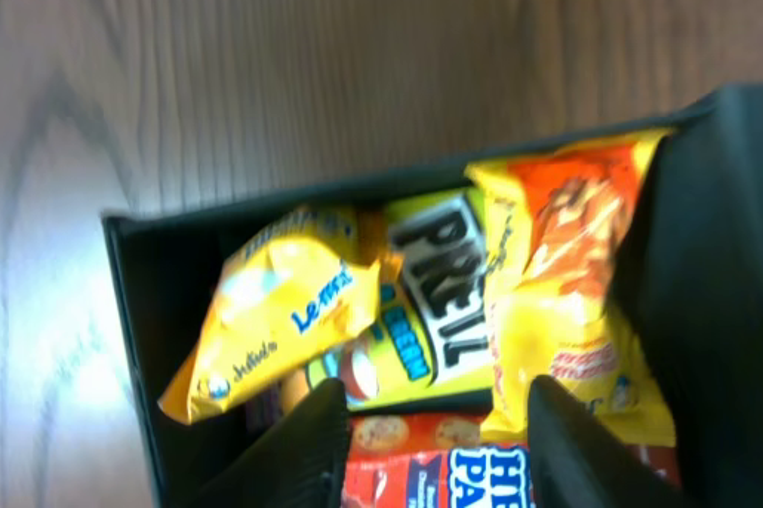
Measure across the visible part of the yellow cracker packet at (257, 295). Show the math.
Physical size: about 4.0 cm
Edges: (234, 255), (299, 367)
Size in the image = sqrt((299 - 234)^2 + (367 - 255)^2) = 129 px
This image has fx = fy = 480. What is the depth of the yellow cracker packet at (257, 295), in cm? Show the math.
Distance = focal length * physical size / size in the image = 480 * 4.0 / 129 = 14.9 cm
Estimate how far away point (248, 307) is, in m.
0.138
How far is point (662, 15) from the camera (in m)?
0.215
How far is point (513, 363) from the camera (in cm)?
16.0
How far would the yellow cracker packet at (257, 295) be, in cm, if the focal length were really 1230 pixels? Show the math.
Distance = focal length * physical size / size in the image = 1230 * 4.0 / 129 = 38.1 cm
